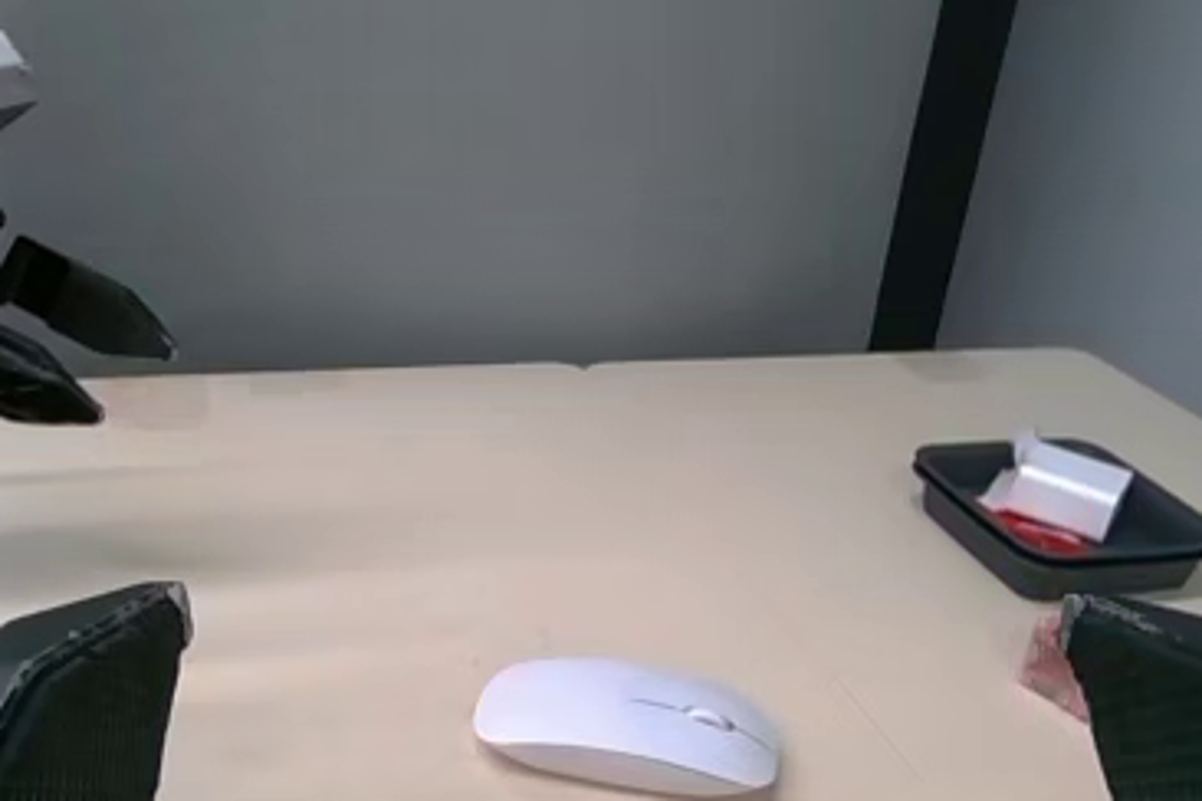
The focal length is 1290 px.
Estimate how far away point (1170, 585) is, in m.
0.61
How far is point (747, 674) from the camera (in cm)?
52.4
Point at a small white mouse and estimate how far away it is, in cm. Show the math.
Pixel: (615, 723)
Edges: (481, 699), (778, 752)
Size in the image = √((778 - 481)² + (752 - 699)²) = 302 px
Physical size ≈ 11.1 cm
Distance from the camera = focal length · physical size / size in the image = 1290 · 11.1 / 302 = 47.4 cm
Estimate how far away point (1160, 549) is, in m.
0.60
